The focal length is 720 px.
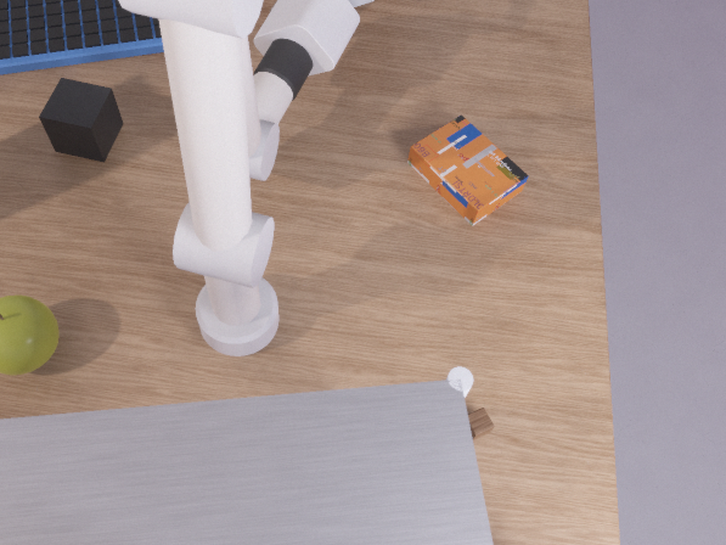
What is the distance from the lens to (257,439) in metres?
0.383

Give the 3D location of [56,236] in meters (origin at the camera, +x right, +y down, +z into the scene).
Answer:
(-0.293, -0.034, 0.682)

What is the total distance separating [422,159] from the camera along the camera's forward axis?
726 mm

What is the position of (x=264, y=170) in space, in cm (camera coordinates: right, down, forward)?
(-9.0, -9.3, 65.6)

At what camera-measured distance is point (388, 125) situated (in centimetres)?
77.7

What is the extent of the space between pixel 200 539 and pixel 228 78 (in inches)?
9.43

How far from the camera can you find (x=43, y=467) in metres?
0.368

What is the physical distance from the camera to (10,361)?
0.572 m

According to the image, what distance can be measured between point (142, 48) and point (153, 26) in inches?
1.31

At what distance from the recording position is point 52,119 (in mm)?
684

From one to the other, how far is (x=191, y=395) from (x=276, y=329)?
94mm

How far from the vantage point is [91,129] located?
685 millimetres

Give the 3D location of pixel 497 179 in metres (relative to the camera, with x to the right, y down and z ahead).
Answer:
(0.133, -0.092, 0.717)

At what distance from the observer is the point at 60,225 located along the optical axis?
0.689m

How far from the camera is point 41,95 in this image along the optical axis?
0.765m
